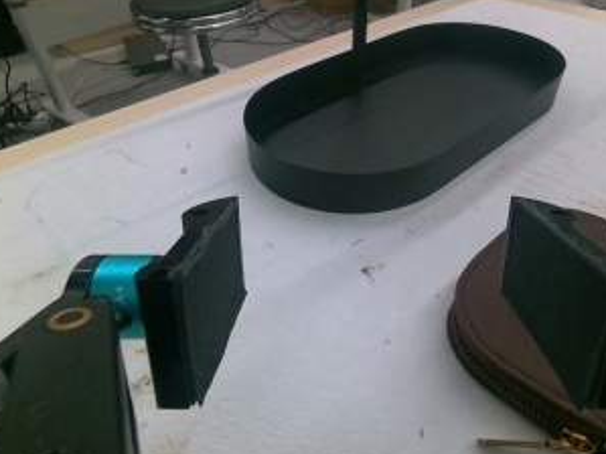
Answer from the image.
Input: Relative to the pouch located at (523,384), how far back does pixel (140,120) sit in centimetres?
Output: approx. 22.1 cm
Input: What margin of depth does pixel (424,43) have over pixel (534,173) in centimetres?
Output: approx. 13.7 cm
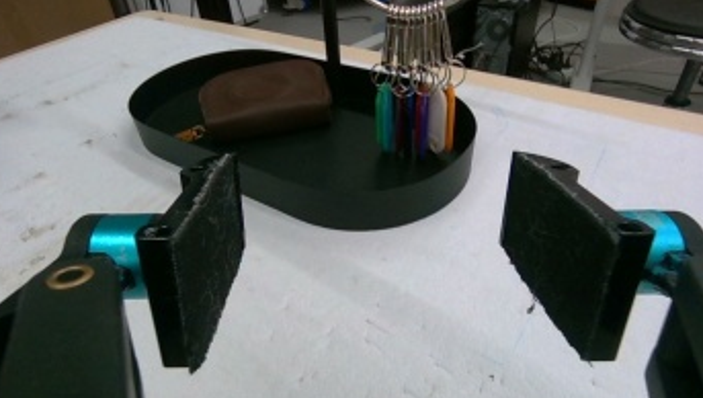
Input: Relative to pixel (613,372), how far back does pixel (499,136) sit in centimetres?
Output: approx. 15.2 cm
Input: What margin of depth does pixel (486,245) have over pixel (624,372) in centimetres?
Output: approx. 6.3 cm
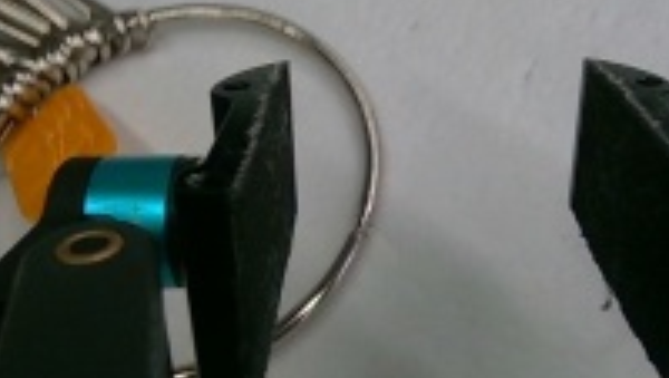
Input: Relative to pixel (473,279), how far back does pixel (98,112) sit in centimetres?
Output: approx. 2.8 cm
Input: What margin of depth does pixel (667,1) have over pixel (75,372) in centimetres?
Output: approx. 10.4 cm
